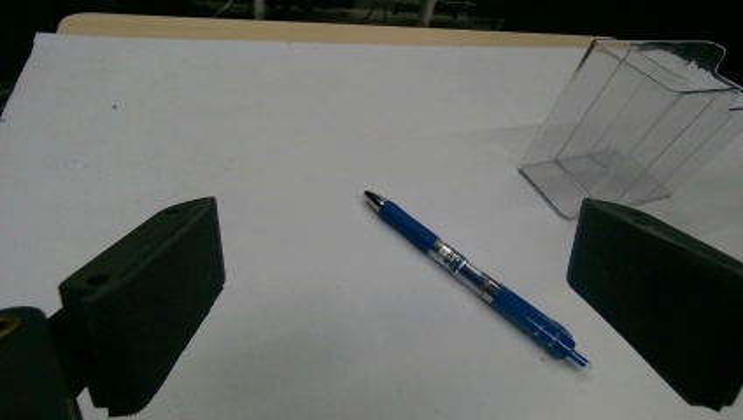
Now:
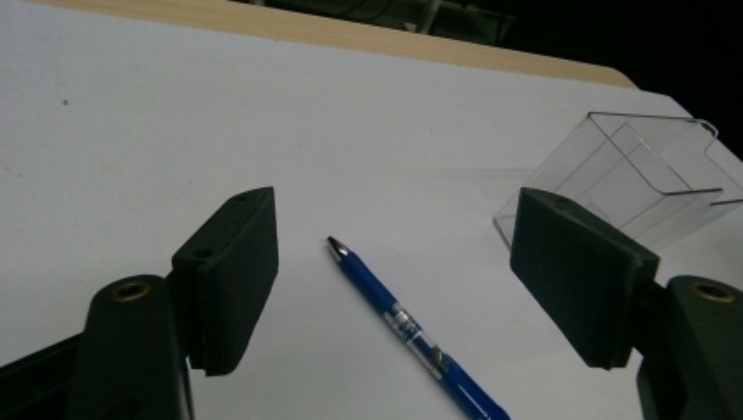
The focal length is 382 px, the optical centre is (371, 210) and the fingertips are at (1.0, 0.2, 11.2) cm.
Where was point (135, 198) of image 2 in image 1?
[186, 176]
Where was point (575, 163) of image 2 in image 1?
[590, 98]
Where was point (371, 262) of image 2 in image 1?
[408, 209]
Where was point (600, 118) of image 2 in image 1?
[607, 42]
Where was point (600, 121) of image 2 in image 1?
[608, 45]
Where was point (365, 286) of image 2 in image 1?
[406, 229]
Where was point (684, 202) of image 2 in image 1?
[701, 105]
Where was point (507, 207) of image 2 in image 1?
[527, 157]
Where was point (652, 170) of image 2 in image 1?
[669, 79]
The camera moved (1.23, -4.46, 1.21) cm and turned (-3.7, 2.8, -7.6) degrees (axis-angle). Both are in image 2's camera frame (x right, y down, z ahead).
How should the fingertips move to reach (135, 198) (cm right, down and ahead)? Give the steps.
Match in image 1: (186, 176)
Lens distortion: small
Corrected for the turn = (186, 176) rotated by (3.7, -2.8, 7.6) degrees = (168, 123)
Shift in y = 123 - 198 = -75 px
Pixels from centre = 123 - 210 = -87 px
Depth = (focal length * move down - pixels from centre * move ahead) / shift = (382 * (-4.46) - (-87) * 1.21) / (-75) = (-1703.72 - (-105.27)) / (-75) = -1598.45 / (-75) = 21.3 cm
Right of the camera = (x - centre x) * depth / focal length = (135 - 371) * 21.3 / 382 = -13.2 cm
Down from the camera = (y - centre y) * depth / focal length = (198 - 210) * 21.3 / 382 = -0.7 cm
Offset = (right, down, depth) - fingertips = (-13.2, -0.7, 21.3) - (1.0, 0.2, 11.2) = (-14.2, -0.9, 10.1) cm
Between the fingers? no
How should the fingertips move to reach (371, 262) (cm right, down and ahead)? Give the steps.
Match in image 1: (408, 209)
Lens distortion: small
Corrected for the turn = (408, 209) rotated by (3.7, -2.8, 7.6) degrees = (391, 188)
Shift in y = 188 - 262 = -74 px
Pixels from centre = 188 - 210 = -22 px
Depth = (focal length * move down - pixels from centre * move ahead) / shift = (382 * (-4.46) - (-22) * 1.21) / (-74) = (-1703.72 - (-26.62)) / (-74) = -1677.1 / (-74) = 22.7 cm
Right of the camera = (x - centre x) * depth / focal length = (371 - 371) * 22.7 / 382 = 0.0 cm
Down from the camera = (y - centre y) * depth / focal length = (262 - 210) * 22.7 / 382 = 3.1 cm
Offset = (right, down, depth) - fingertips = (0.0, 3.1, 22.7) - (1.0, 0.2, 11.2) = (-1.0, 2.9, 11.5) cm
Between the fingers? no
